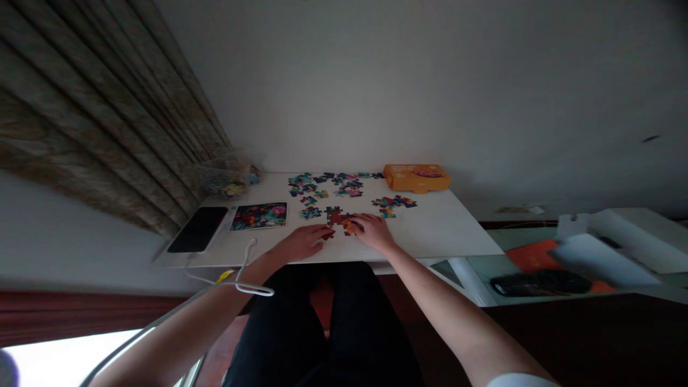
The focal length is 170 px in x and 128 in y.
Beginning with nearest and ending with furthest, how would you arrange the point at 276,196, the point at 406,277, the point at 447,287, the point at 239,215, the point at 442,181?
the point at 447,287 → the point at 406,277 → the point at 239,215 → the point at 276,196 → the point at 442,181

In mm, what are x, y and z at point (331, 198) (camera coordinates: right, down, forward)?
(-33, 22, 595)

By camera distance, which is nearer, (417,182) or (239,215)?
(239,215)

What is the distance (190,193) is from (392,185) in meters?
0.65

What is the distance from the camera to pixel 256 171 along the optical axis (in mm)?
633

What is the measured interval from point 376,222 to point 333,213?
143 millimetres

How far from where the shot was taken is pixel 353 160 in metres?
0.75

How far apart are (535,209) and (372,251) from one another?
1.45 m

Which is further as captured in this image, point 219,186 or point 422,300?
point 219,186

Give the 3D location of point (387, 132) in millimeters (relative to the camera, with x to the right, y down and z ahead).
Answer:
(222, -396, 804)

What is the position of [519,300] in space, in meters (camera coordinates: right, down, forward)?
(0.578, 0.456, 0.540)

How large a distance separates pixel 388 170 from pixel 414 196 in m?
0.17

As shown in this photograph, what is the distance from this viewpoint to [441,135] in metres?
0.89

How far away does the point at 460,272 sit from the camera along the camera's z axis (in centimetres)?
69.4

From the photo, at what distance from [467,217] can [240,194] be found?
77.0cm

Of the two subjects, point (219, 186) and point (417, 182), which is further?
point (417, 182)

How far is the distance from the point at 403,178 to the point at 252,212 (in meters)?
0.55

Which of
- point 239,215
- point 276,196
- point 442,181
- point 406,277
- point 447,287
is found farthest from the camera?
point 442,181

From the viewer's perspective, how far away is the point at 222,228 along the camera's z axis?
474 mm

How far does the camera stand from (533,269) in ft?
2.14

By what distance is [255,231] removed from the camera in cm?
47.3

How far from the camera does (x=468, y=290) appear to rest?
641 millimetres

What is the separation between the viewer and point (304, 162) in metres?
0.70
